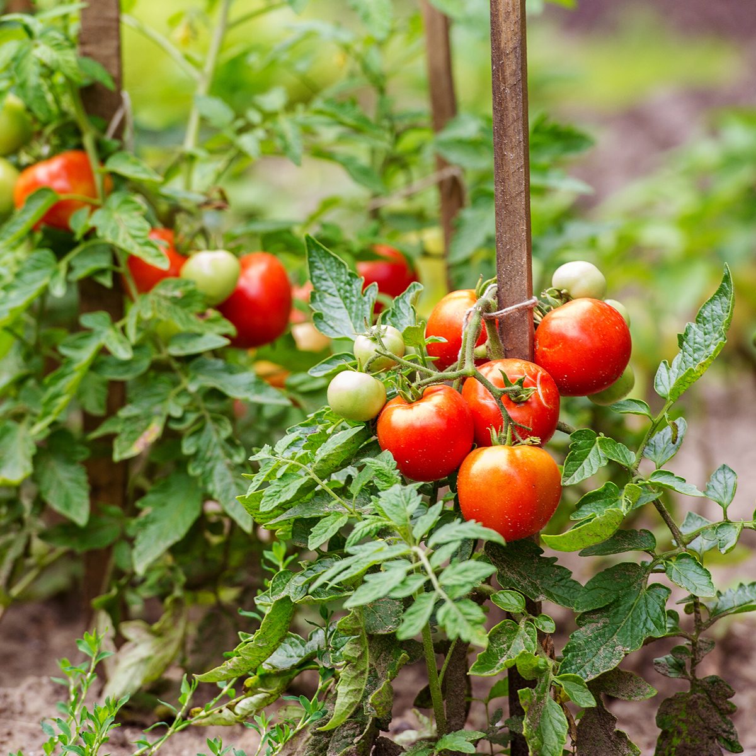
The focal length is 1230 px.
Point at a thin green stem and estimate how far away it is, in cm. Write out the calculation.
Position in the image: (433, 681)
Opposite edges: (426, 624), (442, 734)
Size in pixels = sqrt((442 - 426)^2 + (734 - 624)^2) = 111 px
Real size ≈ 7.1 cm
Depth = focal length * real size / size in pixels = 1230 * 7.1 / 111 = 78.7 cm
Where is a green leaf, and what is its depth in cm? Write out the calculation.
Position in the image: (698, 343)
Opposite edges: (664, 398), (731, 276)
Size in pixels = sqrt((731 - 664)^2 + (398 - 276)^2) = 139 px
Real size ≈ 8.8 cm
Depth = focal length * real size / size in pixels = 1230 * 8.8 / 139 = 77.9 cm
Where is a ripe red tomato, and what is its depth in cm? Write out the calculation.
Position in the image: (509, 489)
Opposite edges: (457, 482), (560, 495)
Size in pixels = sqrt((560 - 457)^2 + (495 - 482)^2) = 104 px
Real size ≈ 6.3 cm
Depth = focal length * real size / size in pixels = 1230 * 6.3 / 104 = 74.5 cm
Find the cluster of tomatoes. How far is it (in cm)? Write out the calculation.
Position in the image: (482, 416)
Opposite edges: (382, 447), (630, 336)
Size in pixels = sqrt((630 - 382)^2 + (447 - 336)^2) = 272 px
Real size ≈ 16.9 cm
Depth = focal length * real size / size in pixels = 1230 * 16.9 / 272 = 76.4 cm
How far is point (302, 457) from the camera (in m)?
0.775
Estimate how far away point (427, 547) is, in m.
0.701
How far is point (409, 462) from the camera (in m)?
0.760
